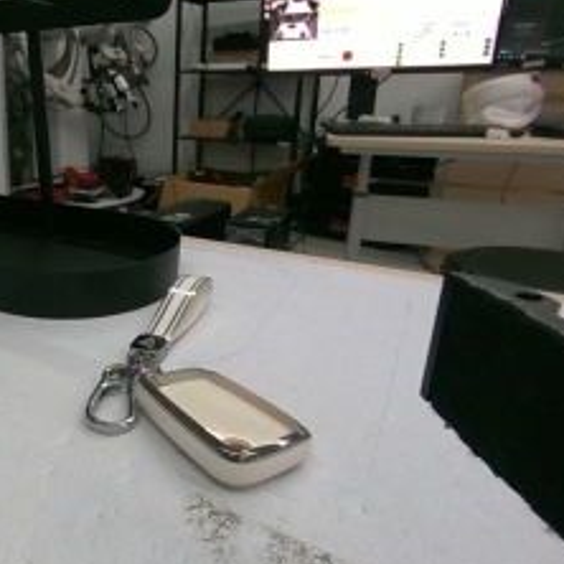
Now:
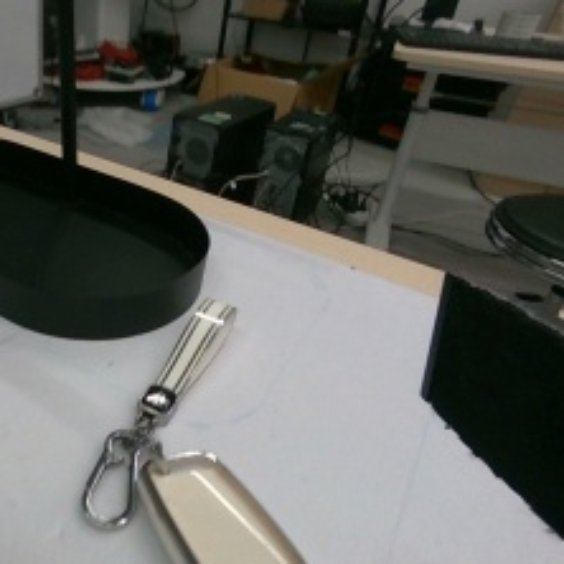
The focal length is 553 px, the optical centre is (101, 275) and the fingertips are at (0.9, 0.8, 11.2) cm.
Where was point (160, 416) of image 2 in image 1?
[152, 353]
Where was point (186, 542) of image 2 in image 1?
[195, 420]
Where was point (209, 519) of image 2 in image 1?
[212, 409]
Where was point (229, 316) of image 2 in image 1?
[203, 286]
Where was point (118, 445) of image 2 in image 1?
[115, 376]
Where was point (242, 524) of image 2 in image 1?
[243, 410]
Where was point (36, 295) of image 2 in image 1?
[25, 278]
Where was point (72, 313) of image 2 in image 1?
[60, 294]
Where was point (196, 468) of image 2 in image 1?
[193, 379]
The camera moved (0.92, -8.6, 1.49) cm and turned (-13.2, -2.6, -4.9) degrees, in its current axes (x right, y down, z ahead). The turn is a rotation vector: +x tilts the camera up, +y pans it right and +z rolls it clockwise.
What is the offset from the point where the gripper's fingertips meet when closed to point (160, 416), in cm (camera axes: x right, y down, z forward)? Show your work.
In image 1: (152, 353)
Lens distortion: small
With the camera's turn undone = (152, 353) rotated by (13.2, 2.6, 4.9) degrees = (176, 230)
Parallax in y = 230 - 416 = -186 px
Pixels from centre = 230 - 275 = -45 px
Depth = (focal length * move down - pixels from centre * move ahead) / parallax = (553 * (-8.6) - (-45) * 1.49) / (-186) = (-4755.8 - (-67.05)) / (-186) = -4688.75 / (-186) = 25.2 cm
Right of the camera = (x - centre x) * depth / focal length = (160 - 101) * 25.2 / 553 = 2.7 cm
Down from the camera = (y - centre y) * depth / focal length = (416 - 275) * 25.2 / 553 = 6.4 cm
From the fingertips = (right, down, depth) - fingertips = (2.7, 6.4, 25.2) - (0.9, 0.8, 11.2) = (1.8, 5.6, 14.0) cm
Is that point where the fingertips would close? no
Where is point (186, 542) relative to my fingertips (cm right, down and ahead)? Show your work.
In image 1: (195, 420)
Lens distortion: small
With the camera's turn undone = (195, 420) rotated by (13.2, 2.6, 4.9) degrees = (210, 298)
Parallax in y = 298 - 542 = -244 px
Pixels from centre = 298 - 275 = 23 px
Depth = (focal length * move down - pixels from centre * move ahead) / parallax = (553 * (-8.6) - 23 * 1.49) / (-244) = (-4755.8 - 34.27) / (-244) = -4790.07 / (-244) = 19.6 cm
Right of the camera = (x - centre x) * depth / focal length = (186 - 101) * 19.6 / 553 = 3.0 cm
Down from the camera = (y - centre y) * depth / focal length = (542 - 275) * 19.6 / 553 = 9.5 cm
From the fingertips = (right, down, depth) - fingertips = (3.0, 9.5, 19.6) - (0.9, 0.8, 11.2) = (2.1, 8.7, 8.4) cm
Is that point where the fingertips would close? no
